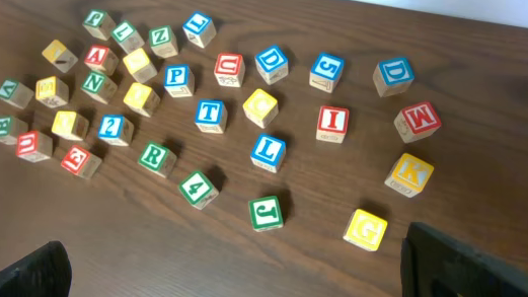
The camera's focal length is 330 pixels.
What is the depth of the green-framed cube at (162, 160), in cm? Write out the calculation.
Real size ≈ 4.0 cm
Edges: (143, 151), (173, 166)
Size in the image = sqrt((173 - 143)^2 + (166 - 151)^2) = 34 px
Distance = focal length * real size / size in the image = 330 * 4.0 / 34 = 38.8 cm
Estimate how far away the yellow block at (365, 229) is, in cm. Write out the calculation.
Real size ≈ 3.2 cm
Edges: (358, 245), (372, 215)
Size in the image = sqrt((372 - 358)^2 + (245 - 215)^2) = 33 px
Distance = focal length * real size / size in the image = 330 * 3.2 / 33 = 32.0 cm
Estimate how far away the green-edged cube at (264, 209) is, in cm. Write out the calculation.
Real size ≈ 3.2 cm
Edges: (262, 197), (269, 229)
Size in the image = sqrt((269 - 262)^2 + (229 - 197)^2) = 33 px
Distance = focal length * real size / size in the image = 330 * 3.2 / 33 = 32.0 cm
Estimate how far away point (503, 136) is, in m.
0.345
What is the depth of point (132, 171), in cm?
41.6
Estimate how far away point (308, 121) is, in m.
0.392
